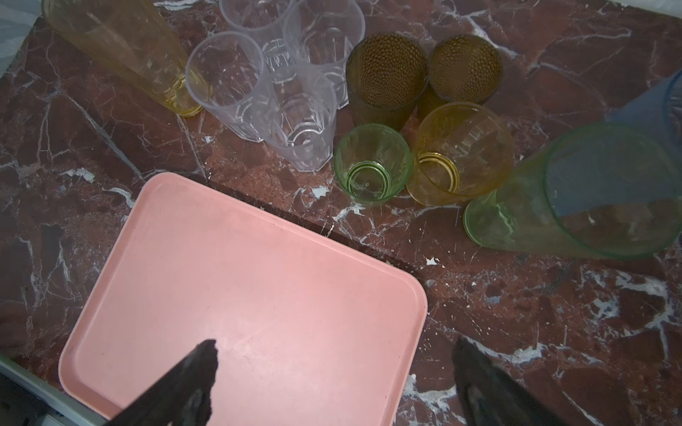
Along the camera axes (x right, y up, z backward), how far is the amber dimpled tumbler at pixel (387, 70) from the camera in each direction? Give signed values in mm. -> (62, 149, -266)
